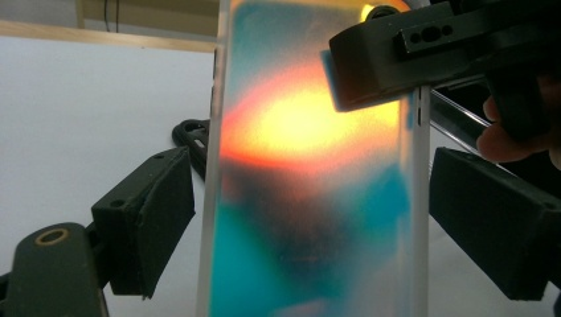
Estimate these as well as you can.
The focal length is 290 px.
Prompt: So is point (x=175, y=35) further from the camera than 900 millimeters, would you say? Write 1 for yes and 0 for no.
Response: 1

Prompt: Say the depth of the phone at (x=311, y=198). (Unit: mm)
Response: 91

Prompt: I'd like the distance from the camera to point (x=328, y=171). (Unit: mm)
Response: 92

